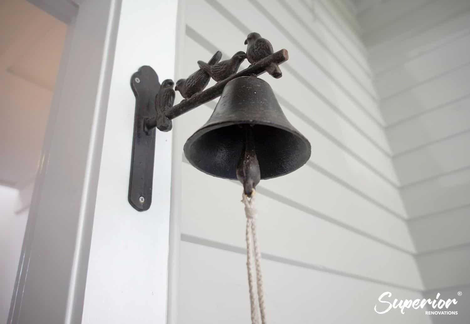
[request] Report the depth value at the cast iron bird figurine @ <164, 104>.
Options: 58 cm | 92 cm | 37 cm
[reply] 58 cm
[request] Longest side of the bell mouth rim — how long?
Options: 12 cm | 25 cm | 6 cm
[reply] 12 cm
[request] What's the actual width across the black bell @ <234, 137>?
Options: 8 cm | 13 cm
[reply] 13 cm
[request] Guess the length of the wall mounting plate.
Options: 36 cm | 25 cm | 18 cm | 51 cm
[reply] 18 cm
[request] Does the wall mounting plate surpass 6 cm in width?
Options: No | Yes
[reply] No
